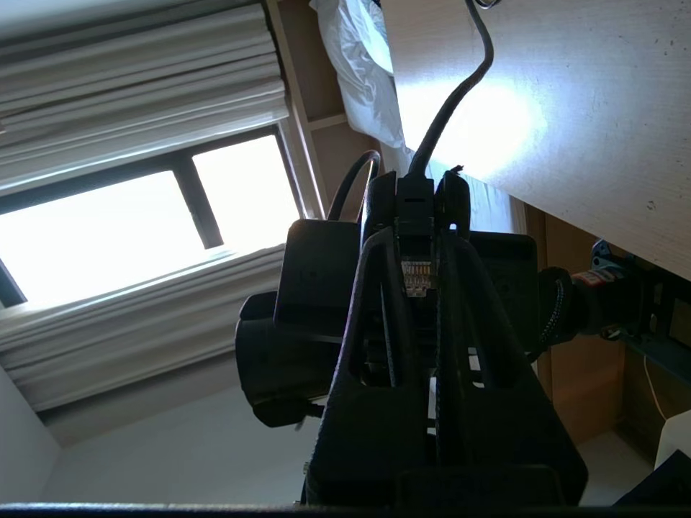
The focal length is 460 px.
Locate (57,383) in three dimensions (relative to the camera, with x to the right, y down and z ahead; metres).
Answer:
(-1.465, 0.637, 2.467)

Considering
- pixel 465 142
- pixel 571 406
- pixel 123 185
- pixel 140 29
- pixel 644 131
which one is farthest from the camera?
pixel 123 185

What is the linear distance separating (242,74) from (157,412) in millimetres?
1838

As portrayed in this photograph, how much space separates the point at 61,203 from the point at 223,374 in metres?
1.18

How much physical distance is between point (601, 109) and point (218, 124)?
6.397 feet

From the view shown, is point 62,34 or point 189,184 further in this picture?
point 189,184

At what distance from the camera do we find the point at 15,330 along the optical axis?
2.32 metres

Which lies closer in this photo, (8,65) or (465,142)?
(465,142)

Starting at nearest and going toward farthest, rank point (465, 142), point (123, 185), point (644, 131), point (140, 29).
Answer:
point (644, 131) → point (465, 142) → point (140, 29) → point (123, 185)

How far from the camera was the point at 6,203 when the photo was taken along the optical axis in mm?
2283

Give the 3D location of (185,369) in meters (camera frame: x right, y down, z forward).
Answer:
(-0.862, 0.597, 2.581)

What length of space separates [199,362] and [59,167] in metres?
1.16

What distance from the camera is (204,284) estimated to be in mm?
2423

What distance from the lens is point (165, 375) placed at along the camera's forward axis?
2.57 metres

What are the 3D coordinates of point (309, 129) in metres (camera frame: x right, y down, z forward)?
(-0.167, -0.613, 2.234)

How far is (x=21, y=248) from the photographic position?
7.763 ft

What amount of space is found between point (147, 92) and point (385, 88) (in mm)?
1023

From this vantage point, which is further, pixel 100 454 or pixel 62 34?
pixel 100 454

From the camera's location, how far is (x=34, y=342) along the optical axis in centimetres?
237.0

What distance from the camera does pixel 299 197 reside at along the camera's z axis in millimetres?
2472

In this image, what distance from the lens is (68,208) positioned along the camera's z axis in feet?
7.68

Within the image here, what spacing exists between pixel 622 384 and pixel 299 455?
4.571 ft

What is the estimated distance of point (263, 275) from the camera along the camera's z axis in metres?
2.49
